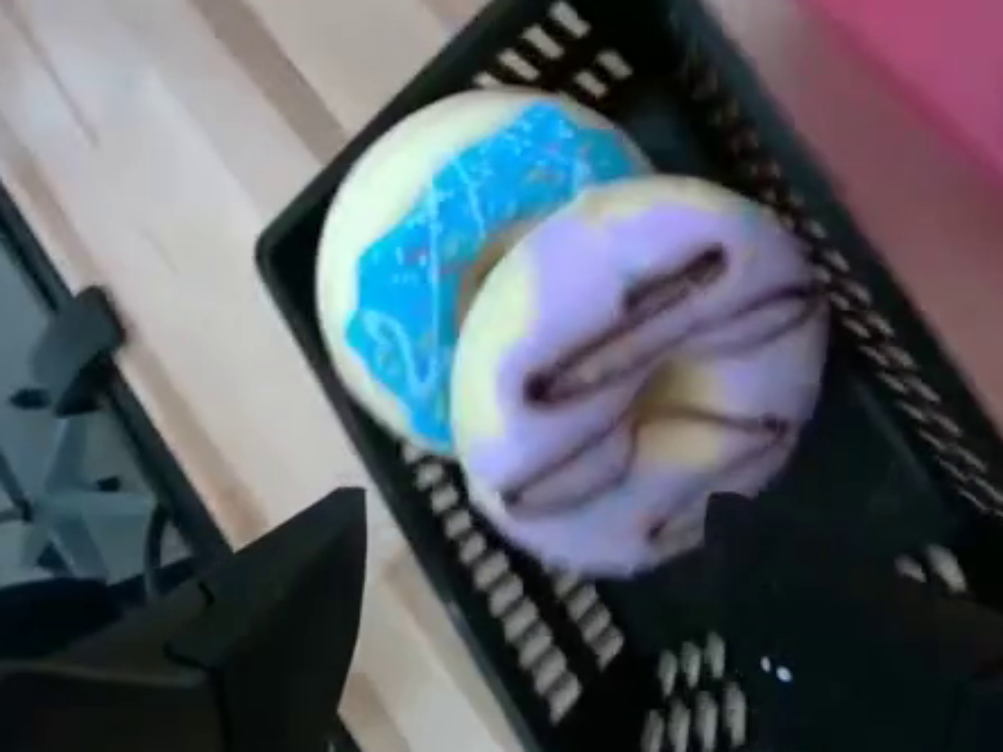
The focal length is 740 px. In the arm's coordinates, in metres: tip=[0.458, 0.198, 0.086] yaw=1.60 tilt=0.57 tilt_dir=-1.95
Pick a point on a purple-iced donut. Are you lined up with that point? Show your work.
Purple-iced donut: pixel (650, 392)
Going straight down, the gripper lands at: (615, 478)
Gap right in the image ≈ 0.003 m
Gap up in the image ≈ 0.015 m
Image right, in the arm's axes = (cos(yaw), sin(yaw)) = (cos(1.60), sin(1.60)) = (-0.029, 1.000)
Image up, in the arm's axes = (-sin(yaw), cos(yaw)) = (-1.000, -0.029)
Move = gap right × image right + gap up × image up = 0.003 × (-0.029, 1.000) + 0.015 × (-1.000, -0.029) = (-0.015, 0.003) m
Target = tip + move = (0.458, 0.198) + (-0.015, 0.003) = (0.443, 0.201) m
Length of the move = √((-0.015)² + 0.003²) = 0.015 m
Lined up (within 0.02 m)? 0.015 < 0.02, so yes
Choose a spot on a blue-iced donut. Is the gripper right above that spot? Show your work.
Blue-iced donut: pixel (426, 245)
Going straight down, the gripper lands at: (615, 478)
Gap right in the image ≈ -0.037 m
Gap up in the image ≈ 0.043 m
Image right, in the arm's axes = (cos(yaw), sin(yaw)) = (cos(1.60), sin(1.60)) = (-0.029, 1.000)
Image up, in the arm's axes = (-sin(yaw), cos(yaw)) = (-1.000, -0.029)
Move = gap right × image right + gap up × image up = -0.037 × (-0.029, 1.000) + 0.043 × (-1.000, -0.029) = (-0.042, -0.038) m
Target = tip + move = (0.458, 0.198) + (-0.042, -0.038) = (0.416, 0.160) m
Length of the move = √((-0.042)² + (-0.038)²) = 0.057 m
Lined up (within 0.02 m)? 0.057 ≥ 0.02, so no
